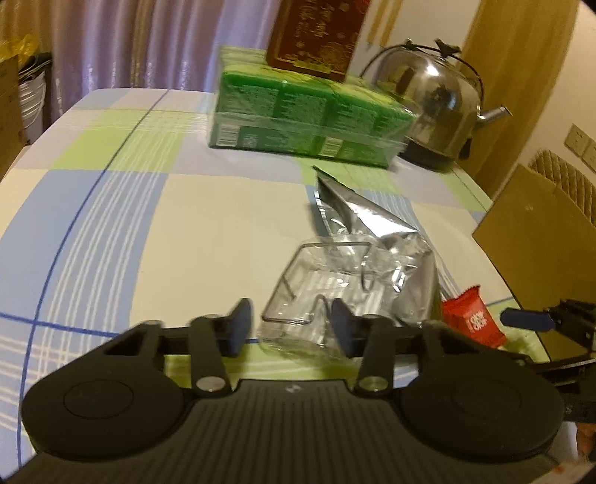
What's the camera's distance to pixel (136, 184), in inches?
It's about 9.1 inches away.
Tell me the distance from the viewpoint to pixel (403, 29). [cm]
Somewhere near 63.6 centimetres.
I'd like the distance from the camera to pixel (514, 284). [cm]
Roughly 26.8 centimetres from the viewpoint.
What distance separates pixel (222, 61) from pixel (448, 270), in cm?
That's roughly 35.4 centimetres.
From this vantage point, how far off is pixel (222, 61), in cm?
28.1 centimetres from the camera.
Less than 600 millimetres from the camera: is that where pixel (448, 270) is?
yes
